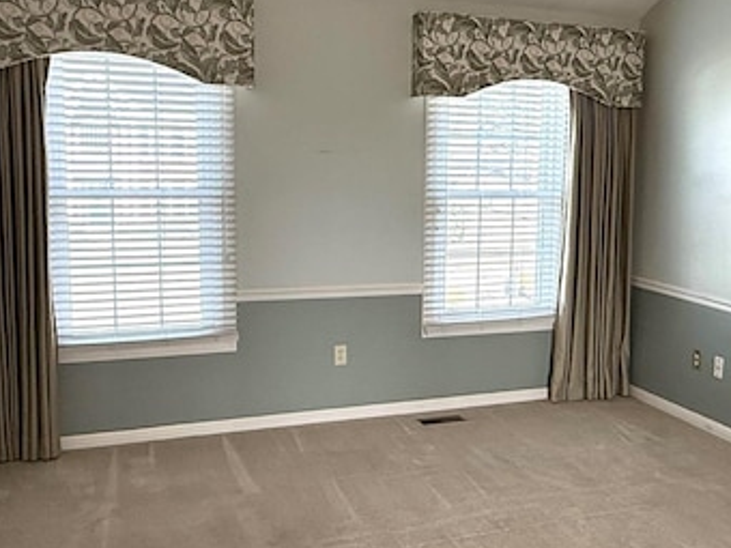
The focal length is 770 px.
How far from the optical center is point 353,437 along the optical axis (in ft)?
13.4

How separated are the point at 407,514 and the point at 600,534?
0.77m

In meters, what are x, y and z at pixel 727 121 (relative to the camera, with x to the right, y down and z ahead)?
(1.90, -0.80, 3.85)

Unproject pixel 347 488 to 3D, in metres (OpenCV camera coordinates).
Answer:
(-0.07, 0.94, 3.42)

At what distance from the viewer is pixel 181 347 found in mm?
4056

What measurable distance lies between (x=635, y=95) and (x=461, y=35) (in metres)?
1.15

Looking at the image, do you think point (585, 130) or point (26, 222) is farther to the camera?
point (585, 130)

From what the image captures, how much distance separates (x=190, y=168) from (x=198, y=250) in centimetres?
41

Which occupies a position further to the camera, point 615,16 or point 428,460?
point 615,16

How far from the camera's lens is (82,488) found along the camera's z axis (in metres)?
3.51

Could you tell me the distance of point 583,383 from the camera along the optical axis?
15.2 feet

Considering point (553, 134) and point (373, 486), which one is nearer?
point (373, 486)

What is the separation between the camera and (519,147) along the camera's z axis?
4416 mm

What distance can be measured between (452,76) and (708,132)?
1423mm

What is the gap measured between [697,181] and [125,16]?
3034mm

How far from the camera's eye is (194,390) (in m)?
4.11

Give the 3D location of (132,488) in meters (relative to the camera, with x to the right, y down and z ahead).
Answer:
(-0.99, 0.92, 3.49)

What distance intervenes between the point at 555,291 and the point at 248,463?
6.73 feet

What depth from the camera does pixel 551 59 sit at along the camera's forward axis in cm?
426

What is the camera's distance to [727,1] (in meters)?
3.78

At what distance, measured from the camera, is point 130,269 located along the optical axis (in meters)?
3.96
